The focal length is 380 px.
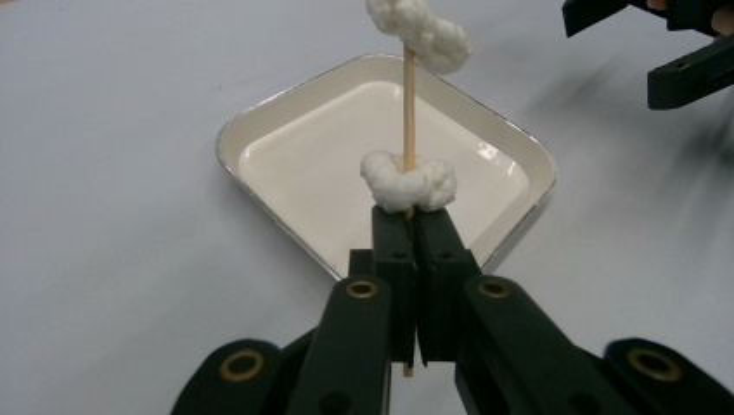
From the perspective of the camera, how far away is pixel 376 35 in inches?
12.34

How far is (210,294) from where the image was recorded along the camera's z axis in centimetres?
16.5

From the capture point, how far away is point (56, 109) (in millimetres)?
222

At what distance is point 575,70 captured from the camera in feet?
1.040

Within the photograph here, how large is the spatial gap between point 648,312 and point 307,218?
6.94 inches

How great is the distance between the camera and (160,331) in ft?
0.504

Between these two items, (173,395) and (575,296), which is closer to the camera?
(173,395)

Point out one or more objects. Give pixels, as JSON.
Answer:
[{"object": "thin wooden skewer", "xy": [409, 111]}]

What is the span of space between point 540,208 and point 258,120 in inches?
6.76

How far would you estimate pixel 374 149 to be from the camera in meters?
0.228

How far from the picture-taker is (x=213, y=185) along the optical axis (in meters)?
0.201

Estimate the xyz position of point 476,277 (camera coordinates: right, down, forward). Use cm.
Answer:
(2.2, 1.4, 7.4)

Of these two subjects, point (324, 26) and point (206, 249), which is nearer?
point (206, 249)

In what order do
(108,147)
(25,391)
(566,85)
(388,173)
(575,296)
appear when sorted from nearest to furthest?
(388,173)
(25,391)
(575,296)
(108,147)
(566,85)

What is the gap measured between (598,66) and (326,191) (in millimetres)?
278

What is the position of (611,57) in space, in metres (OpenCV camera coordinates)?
(0.220, -0.135, 0.336)

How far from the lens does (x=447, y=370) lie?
0.517 ft

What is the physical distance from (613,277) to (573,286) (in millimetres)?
25
